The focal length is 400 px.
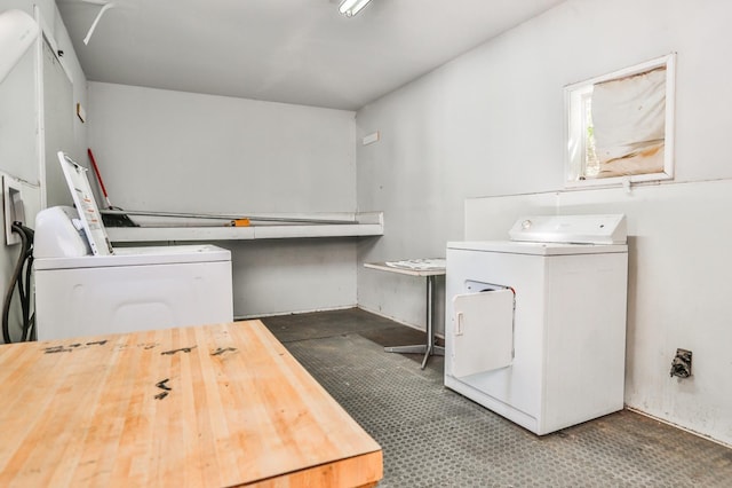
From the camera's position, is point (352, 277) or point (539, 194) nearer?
point (539, 194)

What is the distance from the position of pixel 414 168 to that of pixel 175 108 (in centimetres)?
261

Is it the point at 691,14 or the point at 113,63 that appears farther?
the point at 113,63

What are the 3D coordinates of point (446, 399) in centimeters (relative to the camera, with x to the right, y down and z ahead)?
(49, 94, 243)

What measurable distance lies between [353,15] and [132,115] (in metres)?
2.68

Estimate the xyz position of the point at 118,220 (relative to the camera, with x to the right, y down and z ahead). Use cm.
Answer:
(-236, -22, 384)

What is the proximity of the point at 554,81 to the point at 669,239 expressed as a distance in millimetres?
1241

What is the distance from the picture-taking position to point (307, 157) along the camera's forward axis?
4.93 meters

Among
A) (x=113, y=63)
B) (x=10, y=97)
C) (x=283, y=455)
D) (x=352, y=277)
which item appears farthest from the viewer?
(x=352, y=277)

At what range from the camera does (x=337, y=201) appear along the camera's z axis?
5109mm

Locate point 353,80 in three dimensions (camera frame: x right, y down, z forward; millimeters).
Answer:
(-122, -1655, 4094)

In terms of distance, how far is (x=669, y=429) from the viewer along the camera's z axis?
204 centimetres

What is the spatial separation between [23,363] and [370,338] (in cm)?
306

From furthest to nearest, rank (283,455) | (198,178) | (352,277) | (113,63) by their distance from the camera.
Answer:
(352,277) → (198,178) → (113,63) → (283,455)

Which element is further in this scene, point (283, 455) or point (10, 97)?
point (10, 97)

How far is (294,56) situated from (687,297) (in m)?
3.27

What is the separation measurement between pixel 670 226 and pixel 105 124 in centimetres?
468

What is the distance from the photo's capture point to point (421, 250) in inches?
158

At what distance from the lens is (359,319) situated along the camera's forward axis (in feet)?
15.0

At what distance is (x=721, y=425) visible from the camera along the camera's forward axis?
191cm

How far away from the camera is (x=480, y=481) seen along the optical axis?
1630 millimetres

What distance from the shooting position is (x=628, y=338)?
2.28 m

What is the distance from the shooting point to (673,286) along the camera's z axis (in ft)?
6.83
